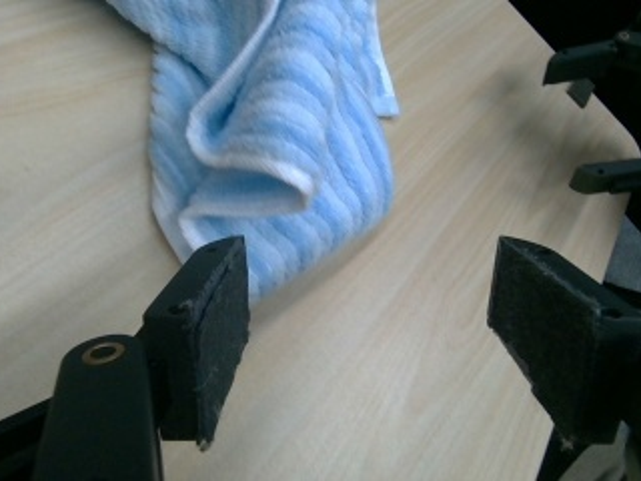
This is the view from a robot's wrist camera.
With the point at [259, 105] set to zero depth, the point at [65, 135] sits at 3 cm.
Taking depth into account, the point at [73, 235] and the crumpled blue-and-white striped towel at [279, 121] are 9 cm apart.
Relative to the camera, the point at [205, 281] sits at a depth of 8 cm.
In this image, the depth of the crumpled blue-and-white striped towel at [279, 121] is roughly 13 cm.
